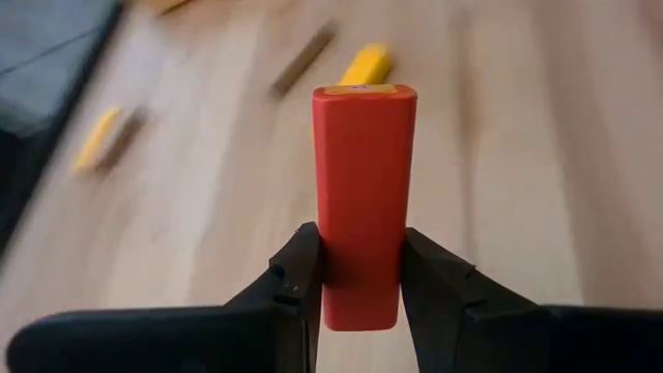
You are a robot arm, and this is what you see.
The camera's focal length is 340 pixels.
Which of the red block at (362,187) and the surface at (238,244) is at the greater distance from the camera?
A: the red block at (362,187)
B: the surface at (238,244)
Answer: B: the surface at (238,244)
For this image, determine the depth of the surface at (421,175).
A: 14.6 centimeters
B: 20.6 centimeters
C: 28.9 centimeters
Answer: B: 20.6 centimeters
Estimate how far the surface at (103,146) lies from the surface at (425,95) in the physical scene.
A: 11.2 centimeters
B: 34.2 centimeters
C: 23.5 centimeters
D: 16.2 centimeters
Answer: B: 34.2 centimeters
